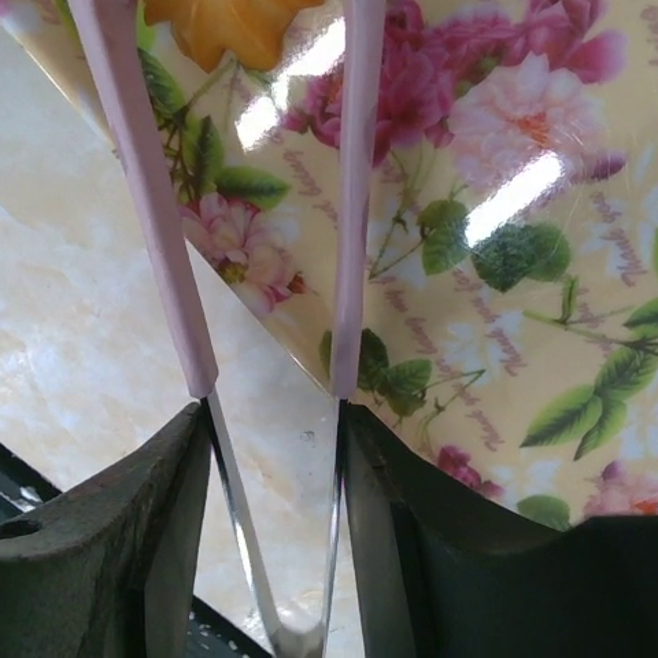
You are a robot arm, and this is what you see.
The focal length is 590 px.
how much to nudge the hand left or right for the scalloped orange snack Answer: Left 0.007 meters.
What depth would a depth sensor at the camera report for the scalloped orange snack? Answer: Around 0.125 meters.
